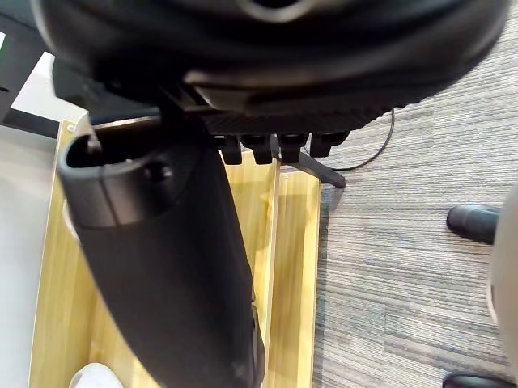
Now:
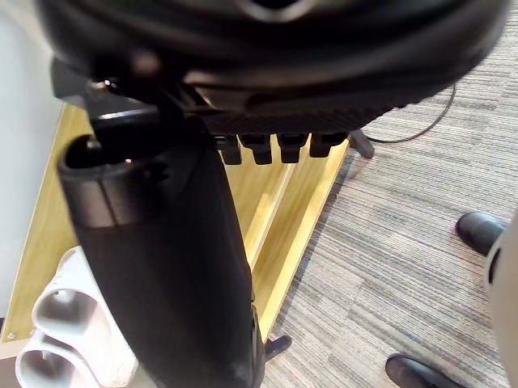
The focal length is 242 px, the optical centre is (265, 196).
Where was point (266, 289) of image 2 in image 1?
[292, 352]
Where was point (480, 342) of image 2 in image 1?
out of view
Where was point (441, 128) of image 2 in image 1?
[395, 143]
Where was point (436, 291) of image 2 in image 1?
[458, 293]
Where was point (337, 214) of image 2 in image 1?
[335, 246]
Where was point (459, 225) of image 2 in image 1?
[449, 221]
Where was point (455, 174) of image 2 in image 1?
[424, 177]
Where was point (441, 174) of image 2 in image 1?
[412, 181]
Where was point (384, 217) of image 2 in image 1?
[378, 236]
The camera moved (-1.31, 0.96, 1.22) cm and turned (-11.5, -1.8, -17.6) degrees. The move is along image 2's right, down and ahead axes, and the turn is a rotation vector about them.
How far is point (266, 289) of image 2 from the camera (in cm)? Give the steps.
Same point in image 1: (292, 352)
Lens distortion: small
Without the rotation = (292, 352) rotated by (11.5, 1.8, 17.6) degrees = (260, 293)
Shift in x = 260 - 266 = -6 px, too small to triangulate
Depth ≈ 56.5 cm
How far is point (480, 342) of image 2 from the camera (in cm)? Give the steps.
Same point in image 1: out of view, so can't triangulate
Depth ≈ 43.4 cm
